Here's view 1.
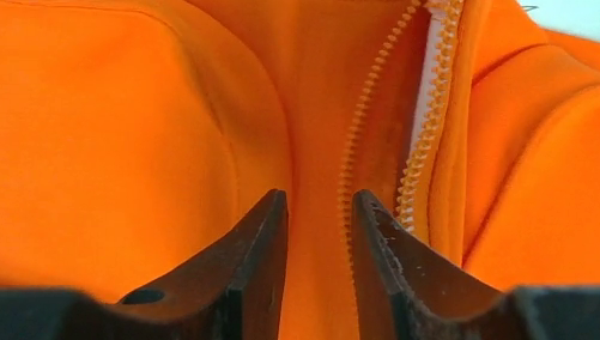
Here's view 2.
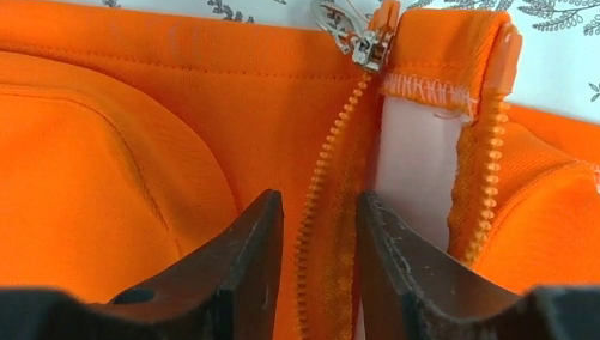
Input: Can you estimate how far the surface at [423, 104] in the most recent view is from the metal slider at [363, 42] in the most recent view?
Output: 2.7cm
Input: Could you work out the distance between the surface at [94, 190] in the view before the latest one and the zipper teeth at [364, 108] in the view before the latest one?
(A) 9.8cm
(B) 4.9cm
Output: A
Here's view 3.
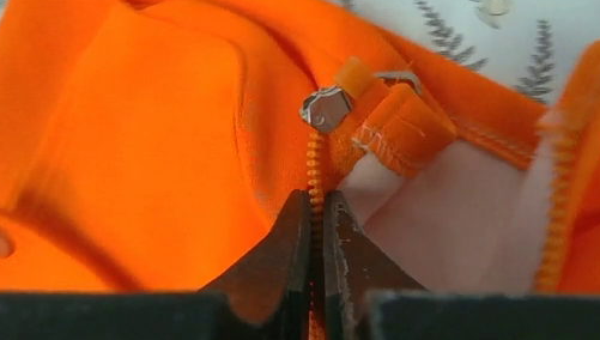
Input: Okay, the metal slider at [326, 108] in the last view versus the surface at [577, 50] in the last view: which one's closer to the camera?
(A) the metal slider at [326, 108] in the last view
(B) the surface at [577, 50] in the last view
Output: A
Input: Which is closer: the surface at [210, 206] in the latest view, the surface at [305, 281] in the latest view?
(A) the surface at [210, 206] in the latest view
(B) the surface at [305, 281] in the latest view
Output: B
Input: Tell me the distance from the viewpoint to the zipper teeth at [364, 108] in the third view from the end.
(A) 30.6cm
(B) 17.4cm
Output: B
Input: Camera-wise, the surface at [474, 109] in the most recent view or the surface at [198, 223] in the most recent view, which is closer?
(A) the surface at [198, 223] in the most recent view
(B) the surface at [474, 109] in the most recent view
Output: B
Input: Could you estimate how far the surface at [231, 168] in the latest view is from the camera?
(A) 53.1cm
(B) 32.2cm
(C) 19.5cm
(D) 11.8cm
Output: C
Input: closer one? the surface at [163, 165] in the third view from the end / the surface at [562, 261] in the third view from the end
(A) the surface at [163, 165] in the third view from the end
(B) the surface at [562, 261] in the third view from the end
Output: B
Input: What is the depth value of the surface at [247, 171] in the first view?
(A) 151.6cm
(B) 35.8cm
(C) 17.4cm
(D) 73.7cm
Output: C
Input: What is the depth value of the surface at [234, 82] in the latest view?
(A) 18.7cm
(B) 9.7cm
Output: A
